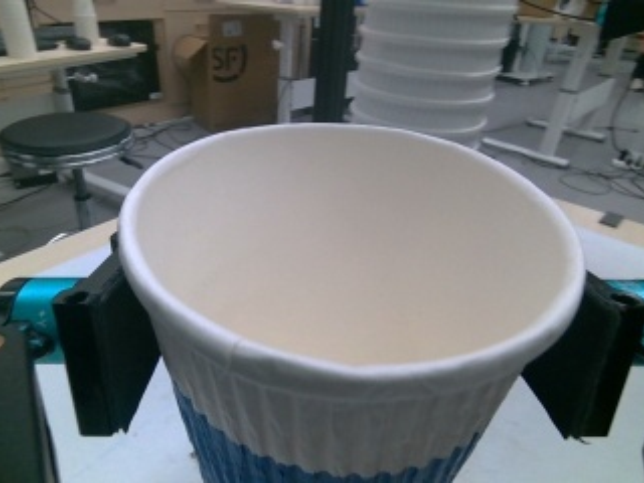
<question>What's the z-distance of point 488,133 from the camera, in m? A rough figure will do.</question>
<answer>Along the camera's viewing axis, point 488,133 is 3.0 metres out.</answer>
<question>Estimate the distance between the camera and point 337,39. (Unit: m) A rough figure will do.</question>
<answer>In this image, the depth of point 337,39 is roughly 1.4 metres.</answer>
<question>Pick the nearer of point 109,200 and point 73,145.</question>
<answer>From the camera's viewpoint, the closer of point 109,200 and point 73,145 is point 73,145.</answer>
<question>Point 335,95 — depth, in m? A rough figure will do.</question>
<answer>In this image, the depth of point 335,95 is roughly 1.5 metres.</answer>
<question>How far from the camera would you say point 19,93 is, in m? A rough figure will do.</question>
<answer>In this image, the depth of point 19,93 is roughly 1.6 metres.</answer>
